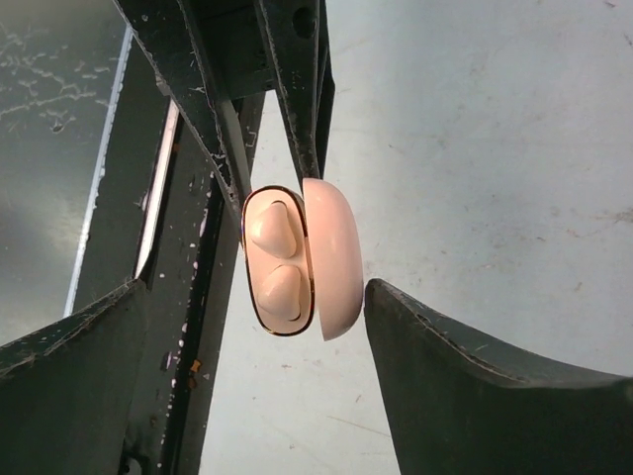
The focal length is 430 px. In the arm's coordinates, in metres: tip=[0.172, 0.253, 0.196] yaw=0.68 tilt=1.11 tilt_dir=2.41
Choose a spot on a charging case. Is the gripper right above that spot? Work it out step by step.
Charging case: at (292, 269)
Spot straight below the gripper: (254, 289)
Gap right in the picture ~ 0.014 m
Gap up in the picture ~ 0.006 m
Picture right, in the arm's axes = (cos(yaw), sin(yaw)) = (cos(0.68), sin(0.68)) = (0.778, 0.629)
Picture up, in the arm's axes = (-sin(yaw), cos(yaw)) = (-0.629, 0.778)
Move = gap right * picture right + gap up * picture up = 0.014 * (0.778, 0.629) + 0.006 * (-0.629, 0.778) = (0.007, 0.013) m
Goal = tip + move = (0.172, 0.253) + (0.007, 0.013) = (0.179, 0.266) m
Distance to move = sqrt(0.007**2 + 0.013**2) = 0.015 m
Lined up (within 0.02 m)? 0.015 < 0.02, so yes
